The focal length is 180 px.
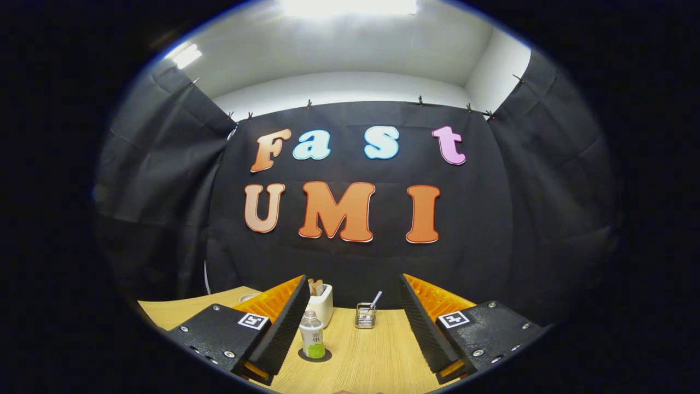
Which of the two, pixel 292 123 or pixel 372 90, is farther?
pixel 372 90

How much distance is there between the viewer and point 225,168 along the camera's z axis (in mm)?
1014

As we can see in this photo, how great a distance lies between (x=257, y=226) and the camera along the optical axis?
87.6cm

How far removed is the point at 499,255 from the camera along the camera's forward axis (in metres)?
0.634

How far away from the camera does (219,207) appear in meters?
0.960

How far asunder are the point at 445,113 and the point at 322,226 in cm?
102.7

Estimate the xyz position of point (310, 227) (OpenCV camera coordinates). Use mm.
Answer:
(-202, 125, 822)

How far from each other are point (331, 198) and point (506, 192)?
931mm

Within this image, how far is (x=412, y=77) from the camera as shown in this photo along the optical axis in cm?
141.0

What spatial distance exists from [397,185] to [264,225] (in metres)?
0.716

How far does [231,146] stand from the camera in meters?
1.049

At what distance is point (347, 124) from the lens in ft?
3.033

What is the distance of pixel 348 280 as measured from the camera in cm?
74.6

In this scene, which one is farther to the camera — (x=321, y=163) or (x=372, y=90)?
(x=372, y=90)

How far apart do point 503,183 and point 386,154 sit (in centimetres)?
67.6

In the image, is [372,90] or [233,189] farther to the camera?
[372,90]

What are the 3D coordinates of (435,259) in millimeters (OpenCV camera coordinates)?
(359, 281, 700)
